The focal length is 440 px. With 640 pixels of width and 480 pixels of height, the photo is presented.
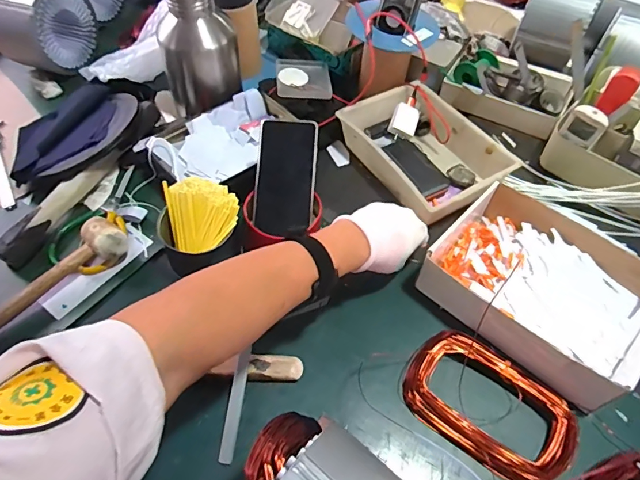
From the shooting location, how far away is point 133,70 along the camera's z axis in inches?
30.35

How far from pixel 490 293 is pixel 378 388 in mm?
176

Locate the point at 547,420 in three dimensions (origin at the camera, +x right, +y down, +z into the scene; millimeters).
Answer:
(247, 196, 479)

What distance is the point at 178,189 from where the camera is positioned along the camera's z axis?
1.819ft

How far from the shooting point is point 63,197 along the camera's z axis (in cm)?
61.7

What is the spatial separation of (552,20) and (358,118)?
41.0 cm

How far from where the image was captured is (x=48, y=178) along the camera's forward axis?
63.4 cm

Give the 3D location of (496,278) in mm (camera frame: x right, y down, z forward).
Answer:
(219, 47, 547)

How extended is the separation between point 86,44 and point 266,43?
0.354 metres

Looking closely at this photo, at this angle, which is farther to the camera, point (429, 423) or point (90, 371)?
point (429, 423)

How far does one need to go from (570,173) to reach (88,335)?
2.293 feet

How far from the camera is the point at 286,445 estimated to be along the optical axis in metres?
0.295

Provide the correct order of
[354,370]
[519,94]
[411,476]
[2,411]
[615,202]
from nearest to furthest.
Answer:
[2,411] < [411,476] < [354,370] < [615,202] < [519,94]

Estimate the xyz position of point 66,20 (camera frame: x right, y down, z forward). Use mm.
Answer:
(-468, -405, 793)

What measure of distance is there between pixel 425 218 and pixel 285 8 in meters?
0.521

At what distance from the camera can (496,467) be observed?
0.461 metres

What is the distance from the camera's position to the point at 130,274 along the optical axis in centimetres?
58.7

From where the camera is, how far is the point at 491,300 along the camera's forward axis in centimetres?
52.6

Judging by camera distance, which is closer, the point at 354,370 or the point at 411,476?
the point at 411,476

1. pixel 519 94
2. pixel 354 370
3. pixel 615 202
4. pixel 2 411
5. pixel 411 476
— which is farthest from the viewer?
pixel 519 94

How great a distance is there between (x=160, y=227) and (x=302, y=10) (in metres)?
0.528

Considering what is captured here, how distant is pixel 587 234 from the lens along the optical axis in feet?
1.861

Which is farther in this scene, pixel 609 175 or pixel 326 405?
pixel 609 175
